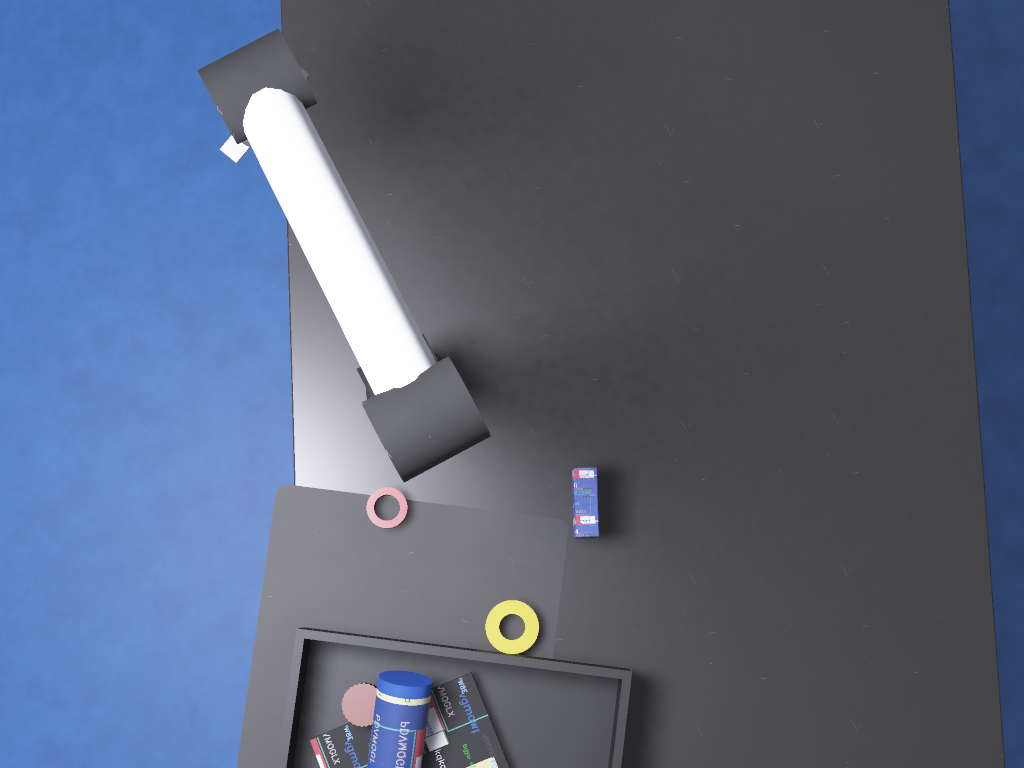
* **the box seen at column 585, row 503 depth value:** 2.12 metres.
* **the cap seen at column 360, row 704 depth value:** 2.12 metres.
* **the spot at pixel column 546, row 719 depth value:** 2.16 metres.
